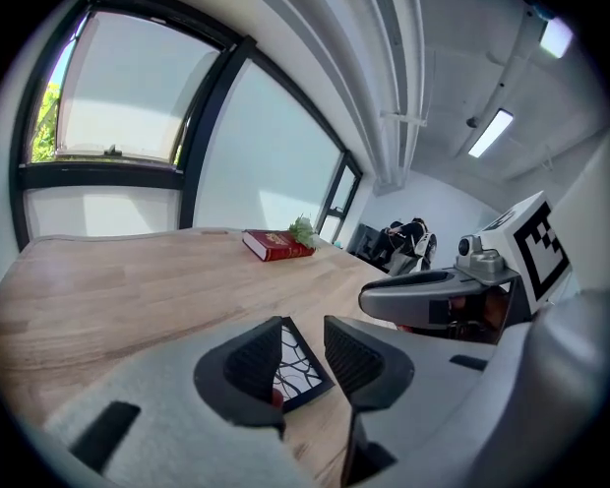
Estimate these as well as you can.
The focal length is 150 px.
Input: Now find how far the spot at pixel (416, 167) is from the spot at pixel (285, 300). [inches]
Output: It's about 161.8 inches.
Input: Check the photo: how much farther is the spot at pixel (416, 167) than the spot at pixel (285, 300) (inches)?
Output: It's 96.6 inches deeper.
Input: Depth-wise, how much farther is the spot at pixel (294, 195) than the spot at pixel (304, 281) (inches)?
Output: The spot at pixel (294, 195) is farther by 40.6 inches.
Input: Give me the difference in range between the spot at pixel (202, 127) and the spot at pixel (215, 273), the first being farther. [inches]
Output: 7.1 inches more distance.
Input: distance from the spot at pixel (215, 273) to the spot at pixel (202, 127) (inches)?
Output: That's roughly 28.2 inches.
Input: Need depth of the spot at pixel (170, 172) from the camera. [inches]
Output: 20.8 inches or so.
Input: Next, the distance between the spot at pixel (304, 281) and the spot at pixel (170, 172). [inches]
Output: Looks like 31.4 inches.
